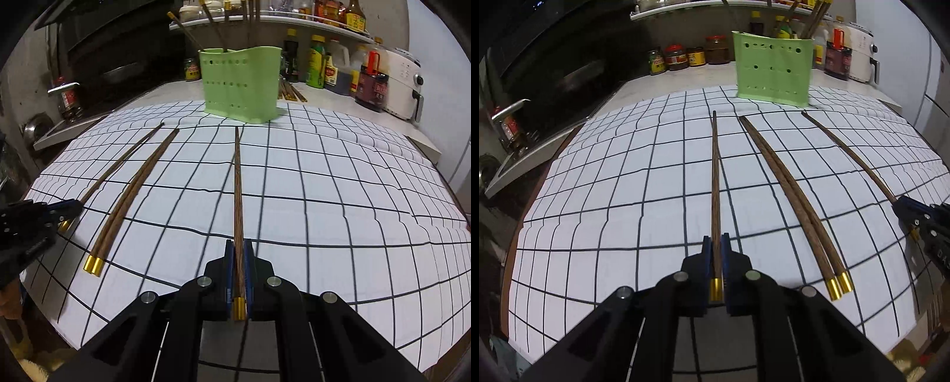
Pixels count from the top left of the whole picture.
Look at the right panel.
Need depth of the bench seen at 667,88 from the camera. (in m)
~0.42 metres.

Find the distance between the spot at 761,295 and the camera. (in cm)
~6 centimetres.

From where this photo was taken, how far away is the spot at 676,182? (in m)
~0.17 metres.

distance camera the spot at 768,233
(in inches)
~5 inches.

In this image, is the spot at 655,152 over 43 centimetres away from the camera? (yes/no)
No.

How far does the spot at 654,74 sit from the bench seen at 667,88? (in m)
~0.31 metres.

